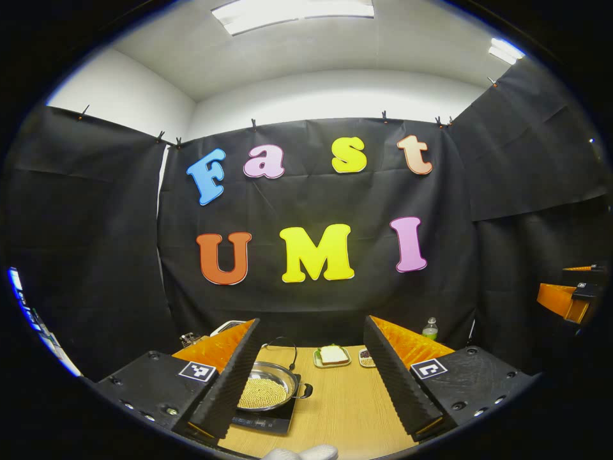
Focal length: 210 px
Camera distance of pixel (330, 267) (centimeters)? 93.5 cm
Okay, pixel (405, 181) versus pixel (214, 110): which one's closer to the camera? pixel (405, 181)
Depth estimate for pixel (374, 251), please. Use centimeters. 92.0 cm
